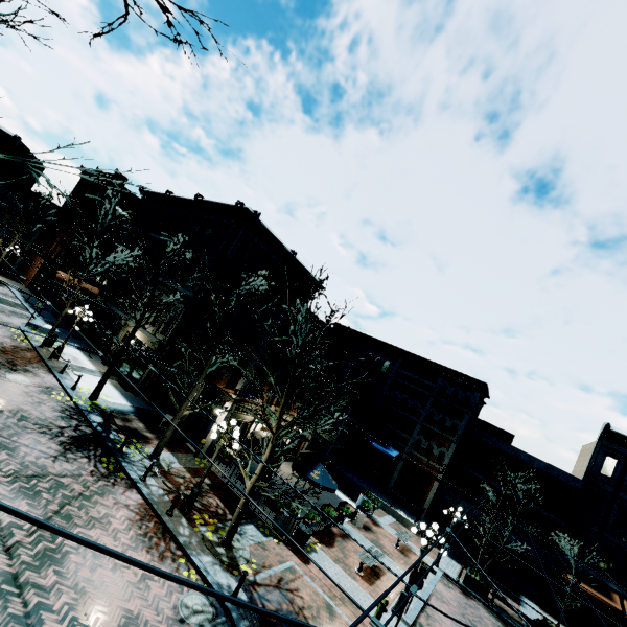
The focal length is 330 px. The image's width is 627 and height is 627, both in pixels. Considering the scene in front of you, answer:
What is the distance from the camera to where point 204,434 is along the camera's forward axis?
17945 millimetres

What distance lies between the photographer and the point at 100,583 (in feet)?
25.6

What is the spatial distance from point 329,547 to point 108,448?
1074 centimetres

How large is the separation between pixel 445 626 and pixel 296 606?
835 cm

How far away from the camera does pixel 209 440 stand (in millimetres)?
17218

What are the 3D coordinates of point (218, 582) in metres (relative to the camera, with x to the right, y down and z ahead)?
(-2.79, 7.92, 9.57)

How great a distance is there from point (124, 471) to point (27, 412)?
4790 mm

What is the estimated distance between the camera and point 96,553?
8.55 meters

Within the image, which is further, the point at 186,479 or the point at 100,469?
the point at 186,479

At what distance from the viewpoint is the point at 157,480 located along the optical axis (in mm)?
13115

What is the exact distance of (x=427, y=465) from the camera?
26435 millimetres

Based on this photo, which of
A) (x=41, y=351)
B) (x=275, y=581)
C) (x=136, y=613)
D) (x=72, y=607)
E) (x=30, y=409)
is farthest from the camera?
(x=41, y=351)

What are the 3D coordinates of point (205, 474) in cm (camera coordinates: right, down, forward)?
(-404, 603, 1222)

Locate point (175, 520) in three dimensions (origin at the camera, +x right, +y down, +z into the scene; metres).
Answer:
(-4.77, 7.15, 11.22)

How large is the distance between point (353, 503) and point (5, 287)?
36.9 m

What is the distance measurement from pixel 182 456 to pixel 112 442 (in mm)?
3441

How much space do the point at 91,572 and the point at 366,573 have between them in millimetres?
11528

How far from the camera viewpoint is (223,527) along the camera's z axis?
12.3m

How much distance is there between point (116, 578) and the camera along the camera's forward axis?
26.7 ft

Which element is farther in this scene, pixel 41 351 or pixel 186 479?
pixel 41 351

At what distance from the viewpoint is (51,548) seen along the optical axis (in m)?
8.01

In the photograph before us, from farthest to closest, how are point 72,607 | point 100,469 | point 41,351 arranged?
point 41,351 > point 100,469 > point 72,607

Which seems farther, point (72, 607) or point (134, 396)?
point (134, 396)
